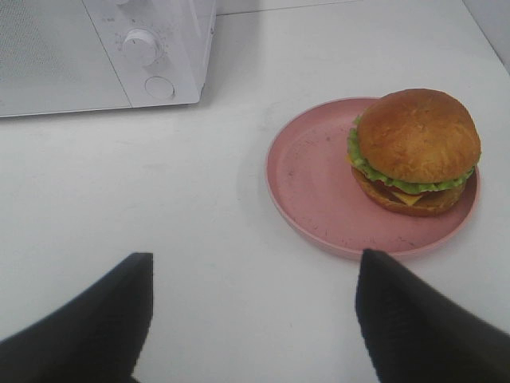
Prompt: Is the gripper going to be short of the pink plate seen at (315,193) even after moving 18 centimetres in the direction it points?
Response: yes

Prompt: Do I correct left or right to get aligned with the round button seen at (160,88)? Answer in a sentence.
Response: The round button seen at (160,88) lies to the gripper's left.

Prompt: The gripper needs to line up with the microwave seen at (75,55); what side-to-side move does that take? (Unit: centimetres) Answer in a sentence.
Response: The lateral offset of the microwave seen at (75,55) from the gripper fingertips is 20.2 centimetres left.

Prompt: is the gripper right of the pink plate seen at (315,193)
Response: no

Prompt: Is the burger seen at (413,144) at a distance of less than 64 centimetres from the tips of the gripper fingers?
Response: yes

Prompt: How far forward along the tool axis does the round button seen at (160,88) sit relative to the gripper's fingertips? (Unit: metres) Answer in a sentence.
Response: The fingertips would draw even with the round button seen at (160,88) after a forward move of 0.410 metres.

